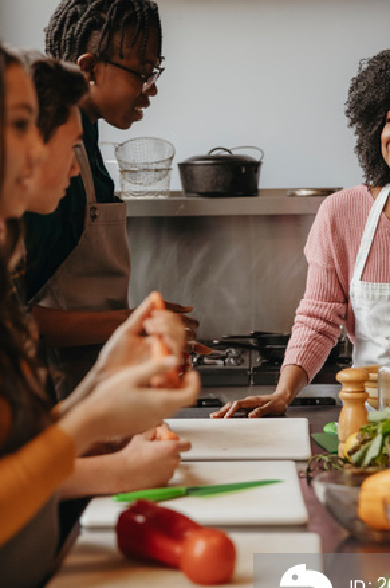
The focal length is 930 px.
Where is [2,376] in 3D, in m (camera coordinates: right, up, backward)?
(-0.19, -0.08, -0.93)

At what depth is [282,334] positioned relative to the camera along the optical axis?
2.87 metres

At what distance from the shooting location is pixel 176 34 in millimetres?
3219

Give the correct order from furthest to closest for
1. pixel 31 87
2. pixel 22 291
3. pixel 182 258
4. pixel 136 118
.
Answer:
pixel 182 258 > pixel 136 118 > pixel 22 291 > pixel 31 87

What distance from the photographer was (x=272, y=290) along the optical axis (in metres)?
3.23

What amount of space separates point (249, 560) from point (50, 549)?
8.6 inches

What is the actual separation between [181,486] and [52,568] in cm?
28

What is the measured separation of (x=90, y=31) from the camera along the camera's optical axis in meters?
2.00

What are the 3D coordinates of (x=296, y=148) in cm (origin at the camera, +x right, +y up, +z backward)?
(36, 51, -325)

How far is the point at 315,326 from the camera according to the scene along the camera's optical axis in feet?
6.82

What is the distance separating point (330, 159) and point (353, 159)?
0.08 metres

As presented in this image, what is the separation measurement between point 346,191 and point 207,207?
79cm

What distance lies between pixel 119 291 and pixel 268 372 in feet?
2.07

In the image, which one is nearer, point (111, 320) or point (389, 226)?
point (111, 320)

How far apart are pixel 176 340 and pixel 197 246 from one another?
2.21 m

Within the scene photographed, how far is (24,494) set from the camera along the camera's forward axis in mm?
889

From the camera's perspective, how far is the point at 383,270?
2.12m

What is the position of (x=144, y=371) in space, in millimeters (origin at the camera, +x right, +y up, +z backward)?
(-51, -77, -936)

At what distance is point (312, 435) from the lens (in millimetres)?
1603

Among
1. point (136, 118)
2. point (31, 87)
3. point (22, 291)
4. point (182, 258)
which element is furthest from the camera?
point (182, 258)

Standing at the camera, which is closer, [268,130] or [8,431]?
[8,431]

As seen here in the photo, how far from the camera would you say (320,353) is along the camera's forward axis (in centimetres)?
204

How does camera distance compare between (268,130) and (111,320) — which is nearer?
(111,320)
